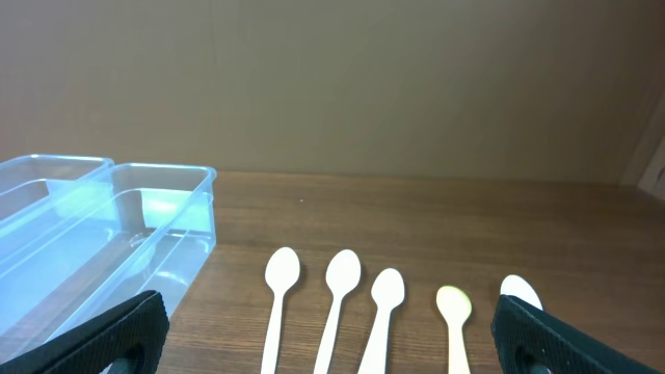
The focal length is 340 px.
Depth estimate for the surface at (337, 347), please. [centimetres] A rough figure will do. 30 centimetres.
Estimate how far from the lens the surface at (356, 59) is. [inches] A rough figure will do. 22 inches.
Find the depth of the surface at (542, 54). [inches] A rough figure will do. 21 inches.
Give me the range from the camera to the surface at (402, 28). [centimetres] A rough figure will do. 52 centimetres.
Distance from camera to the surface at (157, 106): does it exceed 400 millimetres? Yes.
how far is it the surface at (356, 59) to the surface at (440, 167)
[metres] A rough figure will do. 0.25 metres.
